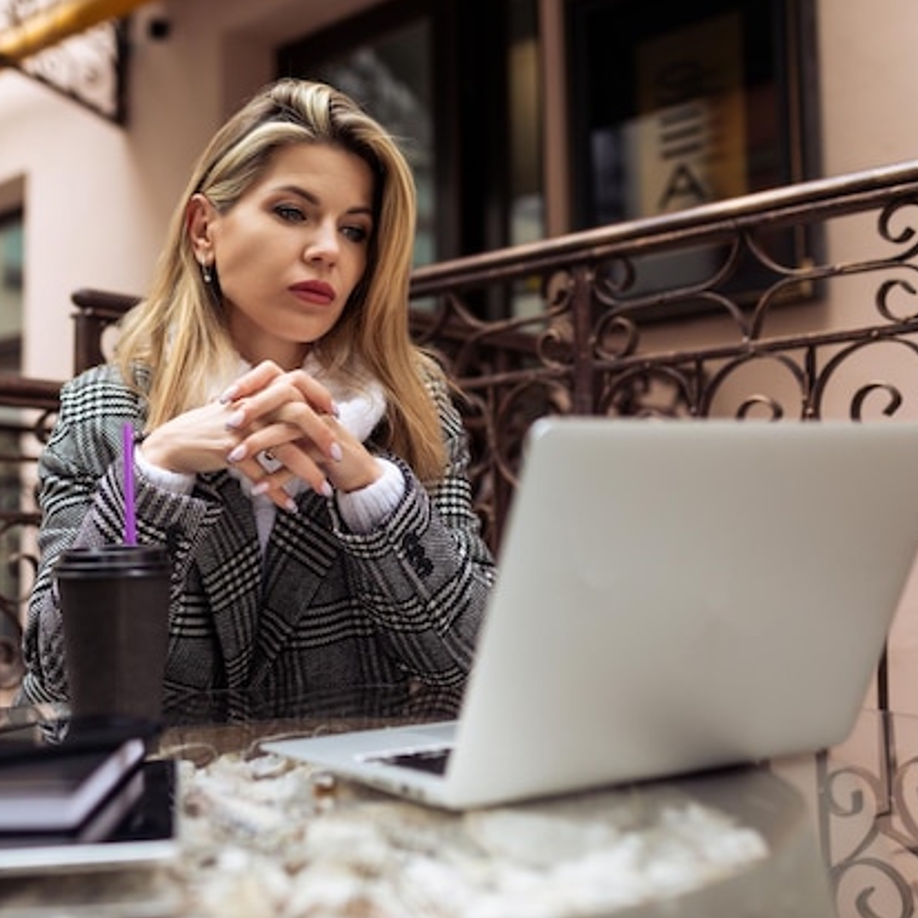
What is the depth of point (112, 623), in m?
0.817
